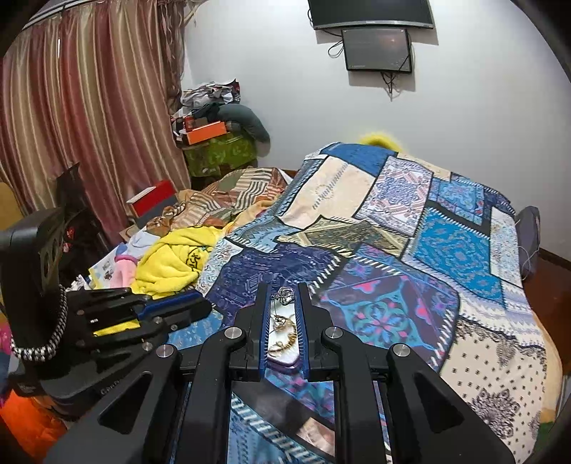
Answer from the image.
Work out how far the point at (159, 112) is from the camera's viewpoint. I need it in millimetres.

The point at (159, 112) lies at roughly 1410 millimetres from the camera.

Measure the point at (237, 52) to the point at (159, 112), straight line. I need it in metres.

Taking depth into account, the point at (237, 52) and the point at (159, 112) are 0.801 metres apart.

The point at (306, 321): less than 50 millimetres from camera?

No.

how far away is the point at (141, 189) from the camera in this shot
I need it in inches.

In this image, the depth of the point at (141, 189) is roughly 59.8 inches.

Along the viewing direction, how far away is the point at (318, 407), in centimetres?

Measured from the camera, the point at (318, 407) is 18.1 centimetres away.

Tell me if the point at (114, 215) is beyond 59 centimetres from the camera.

Yes.

